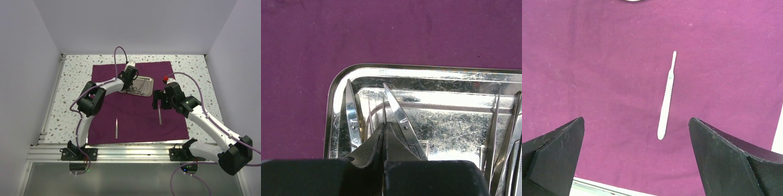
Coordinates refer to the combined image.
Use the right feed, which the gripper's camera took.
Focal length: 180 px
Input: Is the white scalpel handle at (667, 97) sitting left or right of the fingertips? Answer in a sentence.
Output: Relative to the gripper, the white scalpel handle at (667, 97) is on the right.
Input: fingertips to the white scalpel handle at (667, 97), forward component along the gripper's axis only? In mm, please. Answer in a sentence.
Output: Projected onto the approach axis, the distance from the fingertips to the white scalpel handle at (667, 97) comes to 99 millimetres.
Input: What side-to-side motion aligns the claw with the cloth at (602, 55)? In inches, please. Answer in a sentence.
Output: The left-right offset of the cloth at (602, 55) with respect to the end effector is 2.2 inches left.
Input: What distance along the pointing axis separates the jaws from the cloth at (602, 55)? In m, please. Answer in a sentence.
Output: The cloth at (602, 55) lies ahead of the gripper tips, along the gripper axis, by 0.154 metres.
